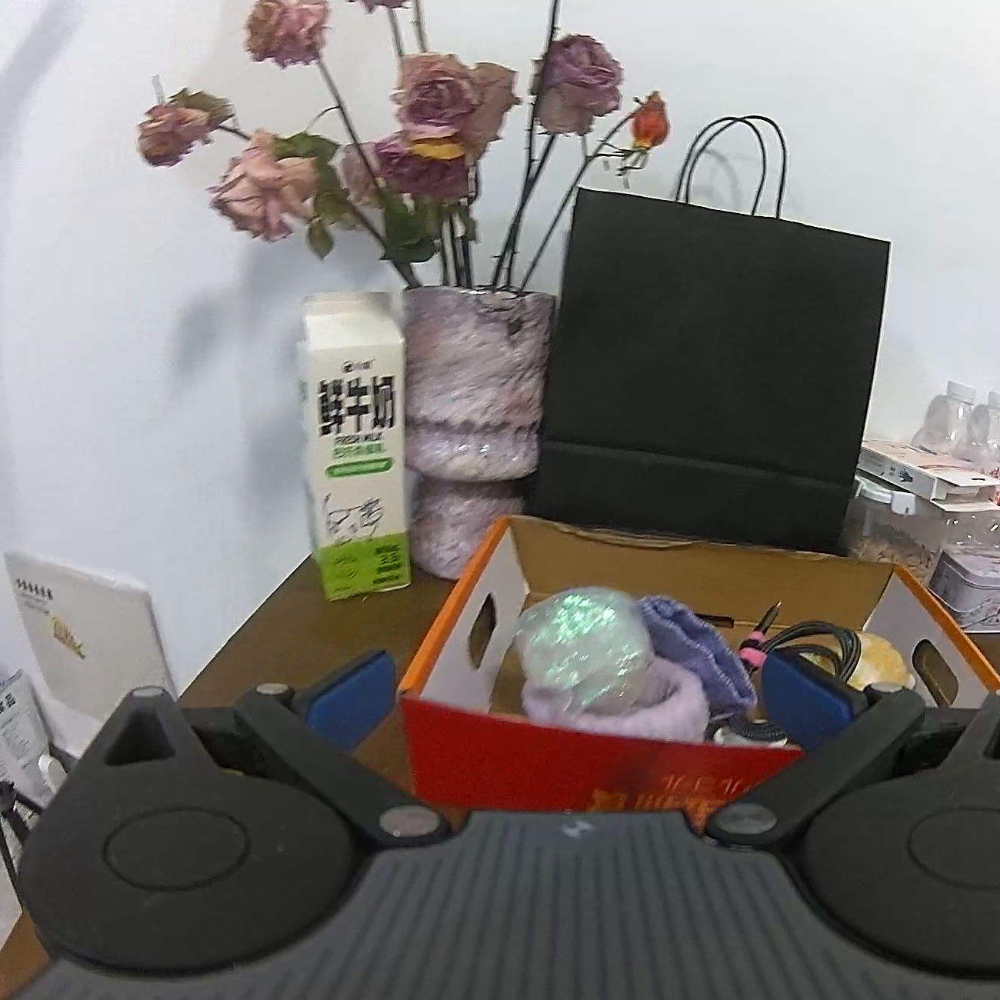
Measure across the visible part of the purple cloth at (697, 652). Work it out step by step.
Actual size ~ 2.5 cm
Edges: (683, 666), (718, 633)
Size in pixels = sqrt((718 - 683)**2 + (666 - 633)**2) = 48 px
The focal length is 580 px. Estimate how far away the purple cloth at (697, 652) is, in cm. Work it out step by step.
Depth = focal length * actual size / size in pixels = 580 * 2.5 / 48 = 30.2 cm
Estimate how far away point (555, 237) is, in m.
0.475
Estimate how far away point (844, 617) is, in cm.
43.7
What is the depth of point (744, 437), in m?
0.428
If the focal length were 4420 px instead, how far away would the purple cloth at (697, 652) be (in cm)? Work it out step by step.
Depth = focal length * actual size / size in pixels = 4420 * 2.5 / 48 = 230.2 cm
